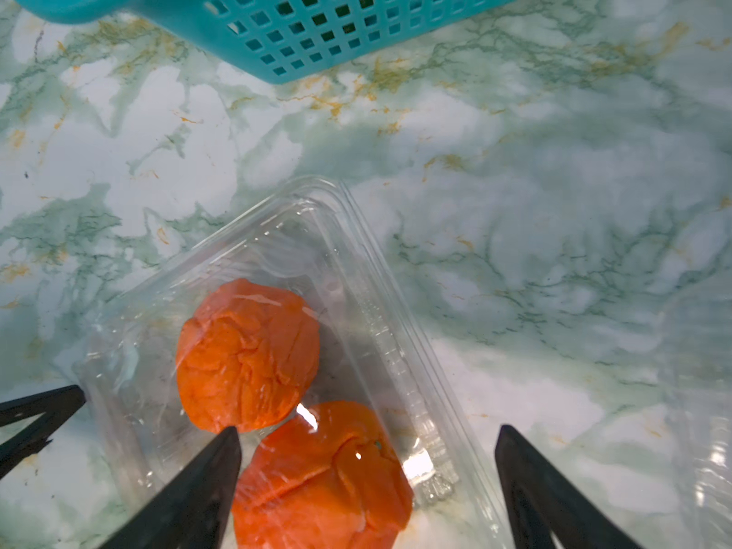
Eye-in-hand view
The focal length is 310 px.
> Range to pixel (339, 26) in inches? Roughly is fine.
approximately 6 inches
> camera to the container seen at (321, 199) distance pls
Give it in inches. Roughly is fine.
approximately 7 inches
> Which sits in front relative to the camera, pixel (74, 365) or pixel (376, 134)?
pixel (376, 134)
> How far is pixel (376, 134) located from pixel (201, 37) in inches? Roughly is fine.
approximately 4 inches
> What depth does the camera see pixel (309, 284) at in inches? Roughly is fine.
approximately 7 inches
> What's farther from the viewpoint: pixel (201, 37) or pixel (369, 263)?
pixel (369, 263)
